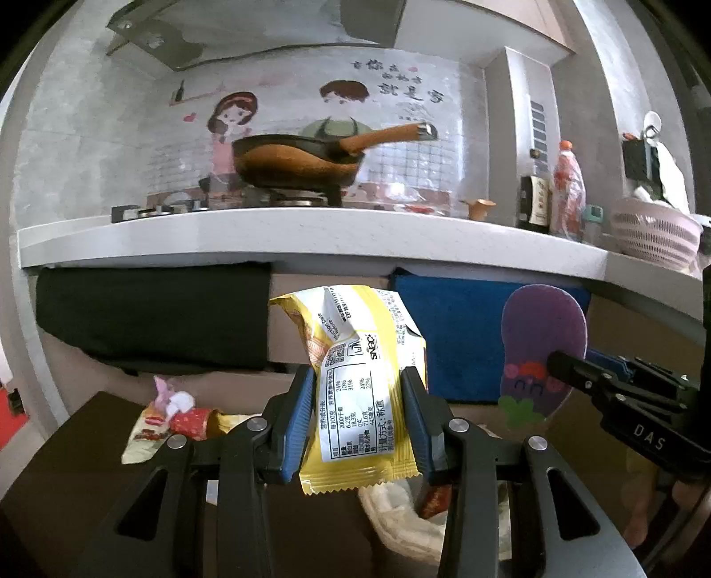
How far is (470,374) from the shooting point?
381mm

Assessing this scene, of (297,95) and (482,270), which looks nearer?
(482,270)

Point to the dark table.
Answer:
[67,467]

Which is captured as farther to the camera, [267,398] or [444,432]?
[267,398]

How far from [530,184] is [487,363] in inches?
20.69

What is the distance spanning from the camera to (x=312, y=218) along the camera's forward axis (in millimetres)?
296

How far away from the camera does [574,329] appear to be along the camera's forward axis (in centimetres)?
15.0

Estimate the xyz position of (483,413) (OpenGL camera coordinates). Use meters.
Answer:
(0.222, -0.199, -0.412)

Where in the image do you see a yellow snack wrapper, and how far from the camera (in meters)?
(356, 378), 0.107 meters

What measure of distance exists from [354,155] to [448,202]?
1.654 ft

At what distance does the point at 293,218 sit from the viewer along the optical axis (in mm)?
295

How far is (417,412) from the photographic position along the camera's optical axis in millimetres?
87

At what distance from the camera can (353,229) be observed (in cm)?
30.1

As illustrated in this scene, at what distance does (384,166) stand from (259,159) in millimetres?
489

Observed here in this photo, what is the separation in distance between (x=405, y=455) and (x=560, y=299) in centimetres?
15.6

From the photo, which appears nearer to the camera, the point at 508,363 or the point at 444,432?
the point at 444,432

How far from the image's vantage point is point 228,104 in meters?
0.722

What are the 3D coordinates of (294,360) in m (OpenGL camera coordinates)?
(-0.088, -0.086, -0.374)

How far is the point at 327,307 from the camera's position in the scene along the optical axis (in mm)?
127
